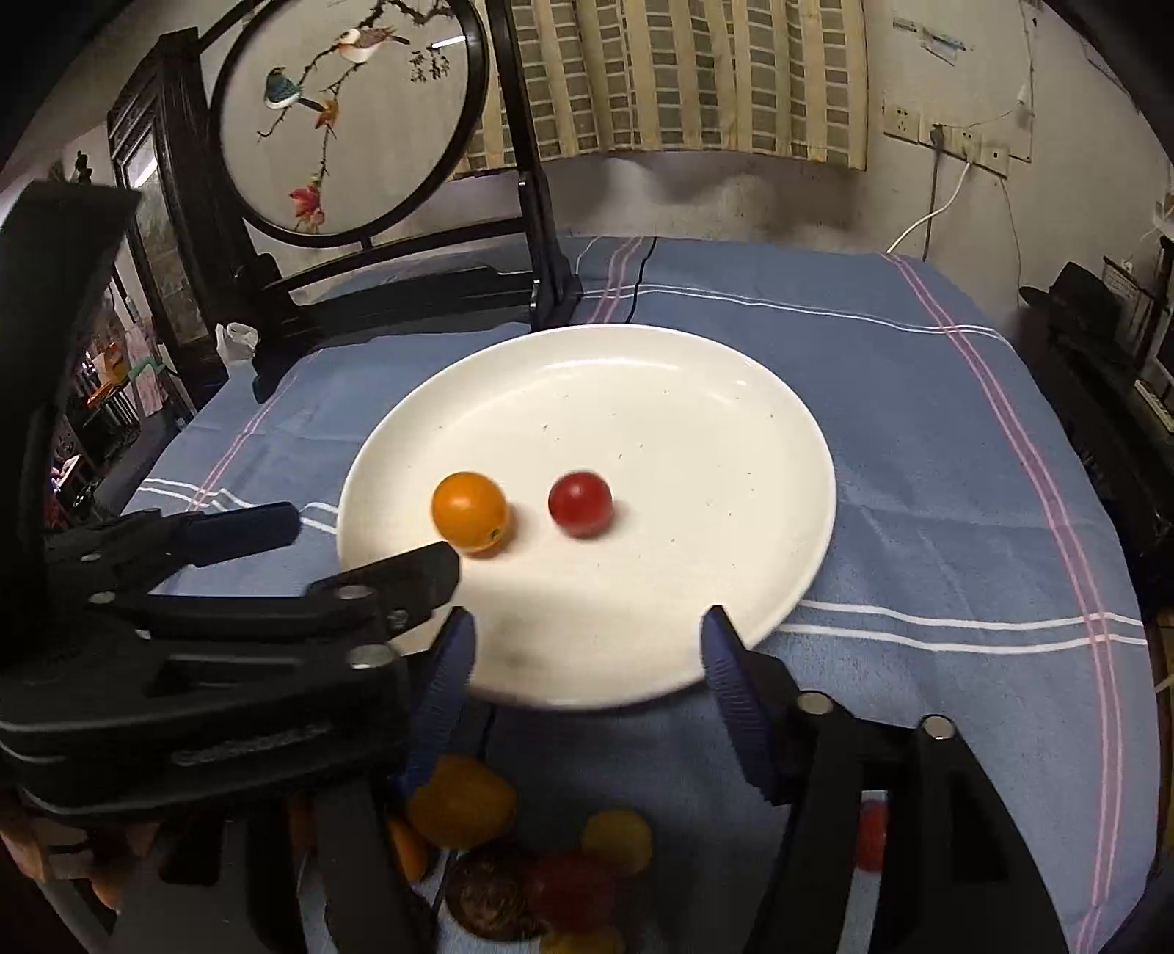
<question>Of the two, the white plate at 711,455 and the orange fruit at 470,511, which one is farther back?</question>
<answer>the white plate</answer>
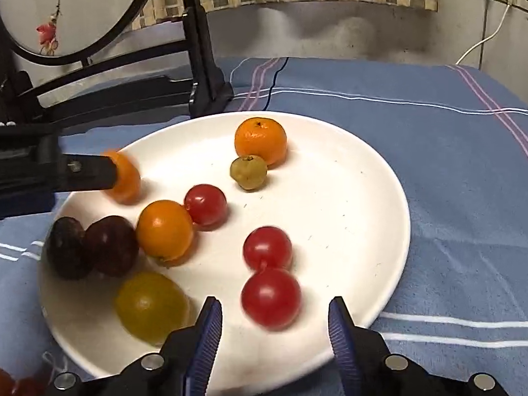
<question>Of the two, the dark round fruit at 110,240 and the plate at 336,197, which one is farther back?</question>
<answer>the plate</answer>
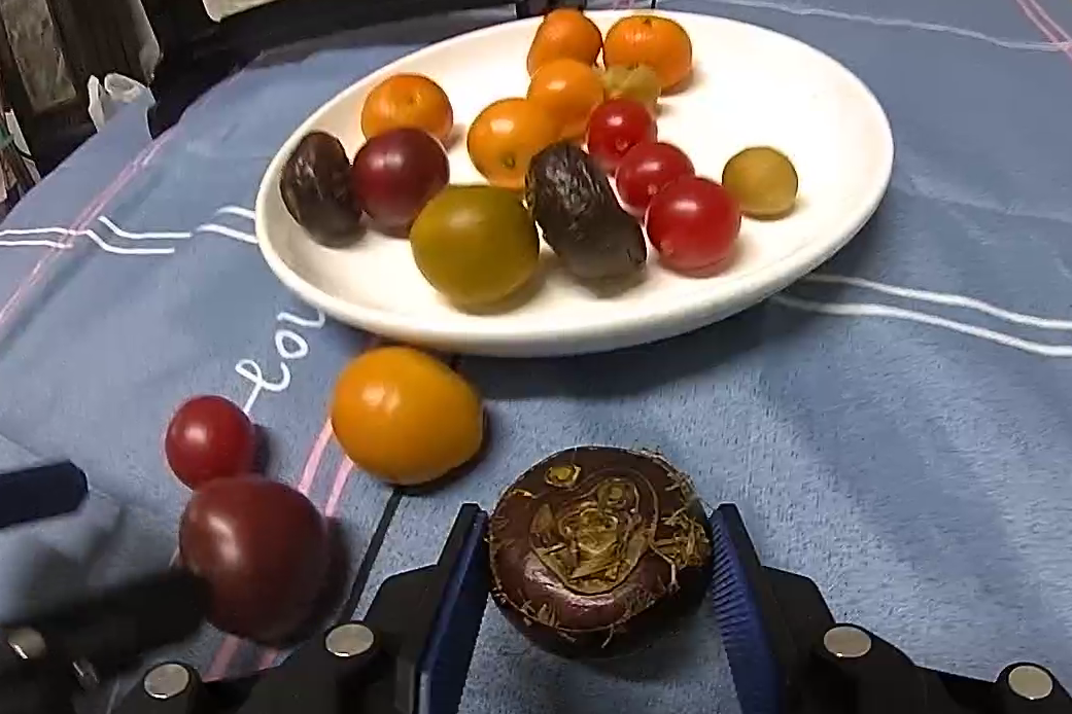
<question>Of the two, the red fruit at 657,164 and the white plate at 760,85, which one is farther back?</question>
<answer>the white plate</answer>
